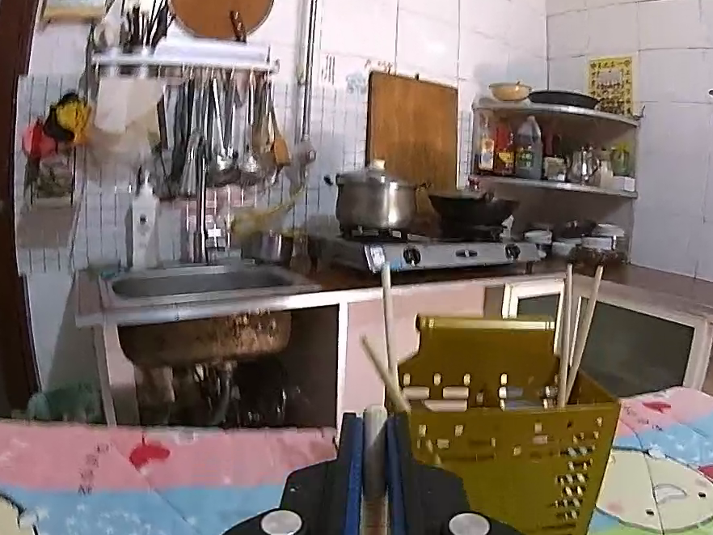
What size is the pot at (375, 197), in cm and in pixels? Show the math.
Actual size ≈ 23.2 cm
Edge pixels: (337, 196), (415, 196)
Size in pixels = 415 - 337 = 78 px
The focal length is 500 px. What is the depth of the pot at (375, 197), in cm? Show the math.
Depth = focal length · actual size / size in pixels = 500 · 23.2 / 78 = 148.7 cm
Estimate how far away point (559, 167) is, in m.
1.97
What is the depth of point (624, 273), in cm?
173.4
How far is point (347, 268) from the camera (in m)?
1.46
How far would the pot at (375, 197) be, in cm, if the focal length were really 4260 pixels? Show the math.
Depth = focal length · actual size / size in pixels = 4260 · 23.2 / 78 = 1267.1 cm
